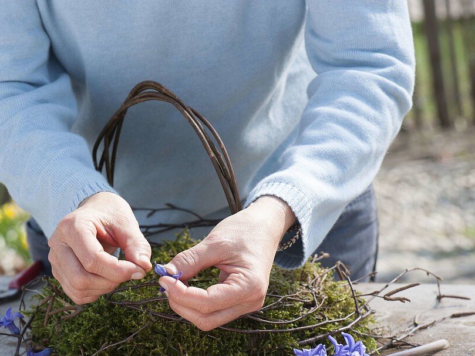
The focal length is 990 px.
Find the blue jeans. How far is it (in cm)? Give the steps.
Position in the image: (336, 242)
Endpoints: (29, 248), (377, 237)
Span in pixels = √((377 − 29)² + (248 − 237)²) = 348 px
Actual span ≈ 44.4 cm
Distance = focal length × actual span ÷ span in pixels = 990 × 44.4 ÷ 348 = 126.3 cm
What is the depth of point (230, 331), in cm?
88.8
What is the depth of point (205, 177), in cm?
119.4
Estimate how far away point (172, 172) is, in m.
1.19
